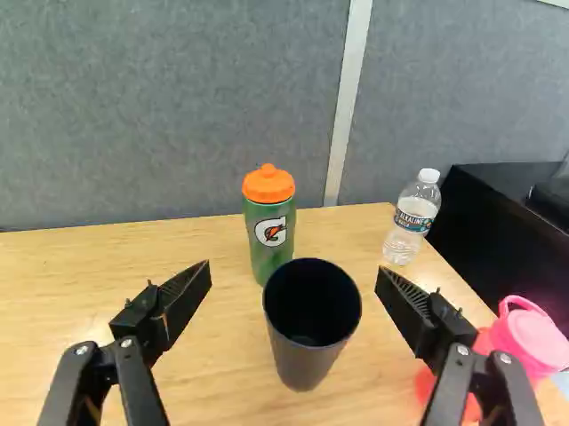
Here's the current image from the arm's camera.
Question: Is the surface at (313, 41) nearer than 310 millimetres to the camera or not? Answer yes or no.
Answer: no

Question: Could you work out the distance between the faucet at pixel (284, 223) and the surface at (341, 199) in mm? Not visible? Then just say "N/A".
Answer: N/A

Question: the depth at the black cup in mm? Not visible? Then just say "N/A".
Answer: roughly 179 millimetres

